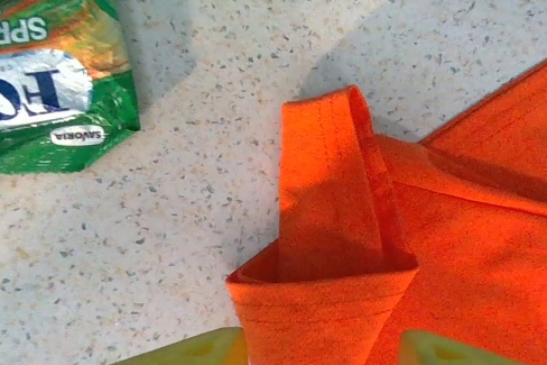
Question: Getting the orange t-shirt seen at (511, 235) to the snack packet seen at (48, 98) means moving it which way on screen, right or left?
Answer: left

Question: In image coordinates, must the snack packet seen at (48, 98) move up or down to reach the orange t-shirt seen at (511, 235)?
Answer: down

